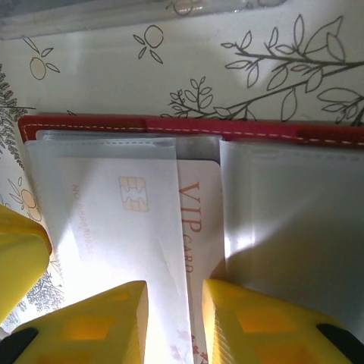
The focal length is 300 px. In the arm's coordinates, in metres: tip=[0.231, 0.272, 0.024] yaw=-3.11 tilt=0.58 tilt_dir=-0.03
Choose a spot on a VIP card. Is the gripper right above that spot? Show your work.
VIP card: pixel (200, 220)
Where the gripper would land: (189, 278)
Gap right in the image ≈ 0.004 m
Gap up in the image ≈ 0.024 m
Image right, in the arm's axes = (cos(yaw), sin(yaw)) = (cos(-3.11), sin(-3.11)) = (-1.000, -0.032)
Image up, in the arm's axes = (-sin(yaw), cos(yaw)) = (0.032, -1.000)
Move = gap right × image right + gap up × image up = 0.004 × (-1.000, -0.032) + 0.024 × (0.032, -1.000) = (-0.003, -0.024) m
New position = tip + move = (0.231, 0.272) + (-0.003, -0.024) = (0.228, 0.248) m
Distance to move = √((-0.003)² + (-0.024)²) = 0.024 m
Lined up (within 0.02 m)? 0.024 ≥ 0.02, so no
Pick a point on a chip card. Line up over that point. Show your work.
Chip card: pixel (118, 213)
Where the gripper would land: (189, 278)
Gap right in the image ≈ -0.027 m
Gap up in the image ≈ 0.018 m
Image right, in the arm's axes = (cos(yaw), sin(yaw)) = (cos(-3.11), sin(-3.11)) = (-1.000, -0.032)
Image up, in the arm's axes = (-sin(yaw), cos(yaw)) = (0.032, -1.000)
Move = gap right × image right + gap up × image up = -0.027 × (-1.000, -0.032) + 0.018 × (0.032, -1.000) = (0.028, -0.017) m
New position = tip + move = (0.231, 0.272) + (0.028, -0.017) = (0.259, 0.255) m
Distance to move = √(0.028² + (-0.017)²) = 0.033 m
Lined up already (within 0.02 m)? 0.033 ≥ 0.02, so no
